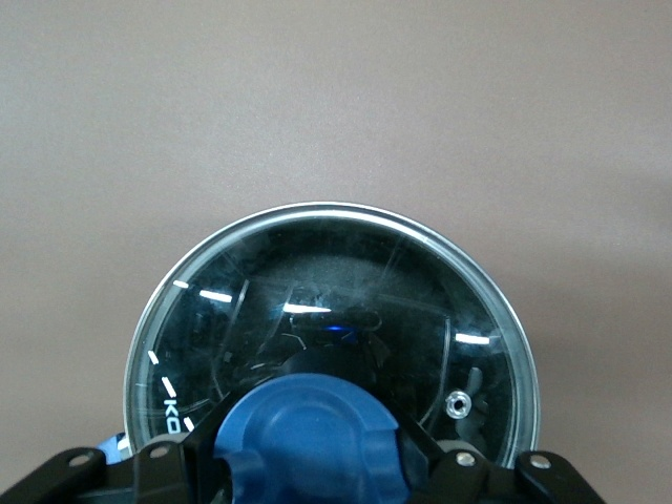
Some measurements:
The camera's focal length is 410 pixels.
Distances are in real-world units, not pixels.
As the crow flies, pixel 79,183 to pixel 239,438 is 21 cm.
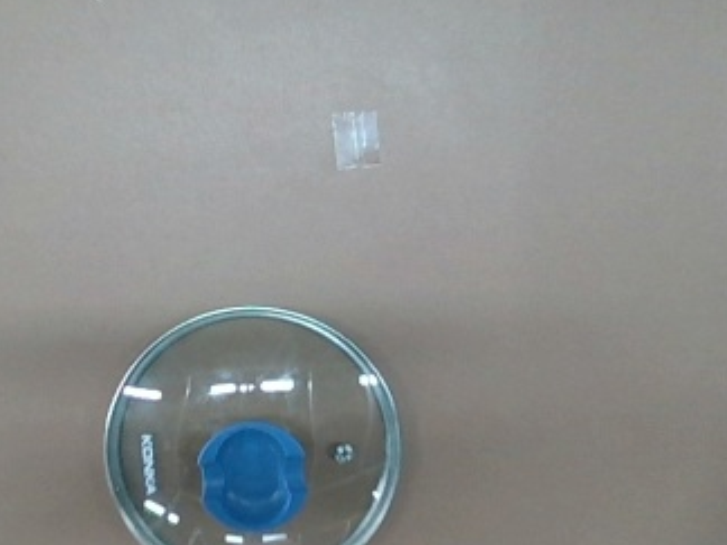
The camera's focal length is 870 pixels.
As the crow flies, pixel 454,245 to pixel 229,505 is 19 cm.
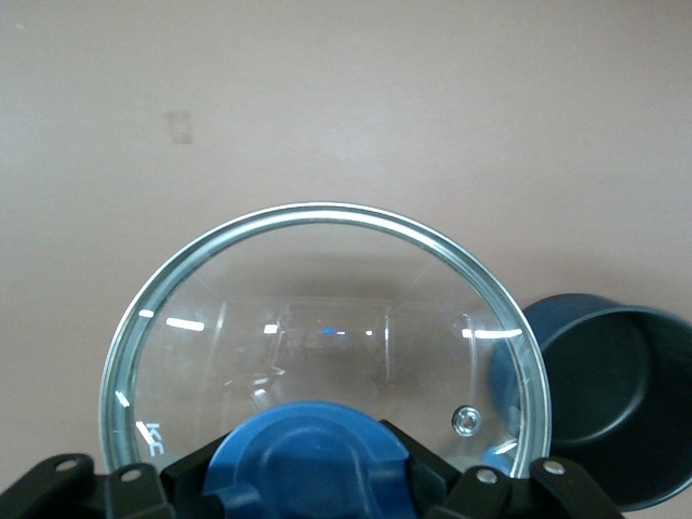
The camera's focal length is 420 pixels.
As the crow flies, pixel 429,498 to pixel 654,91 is 42 cm.
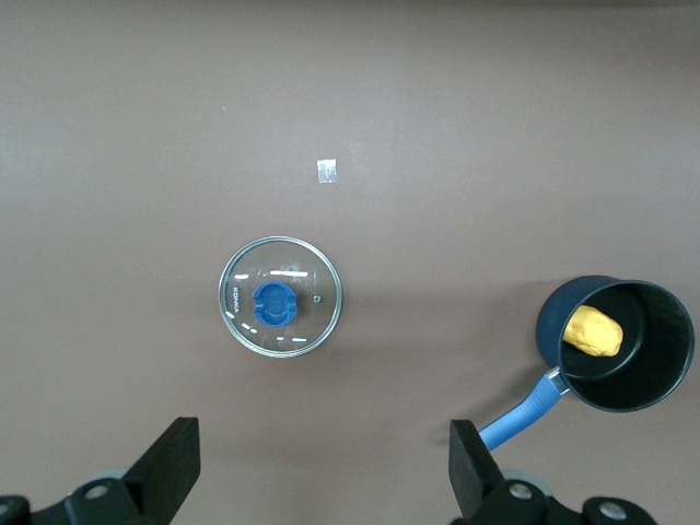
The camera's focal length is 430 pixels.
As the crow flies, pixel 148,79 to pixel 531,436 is 73 cm.
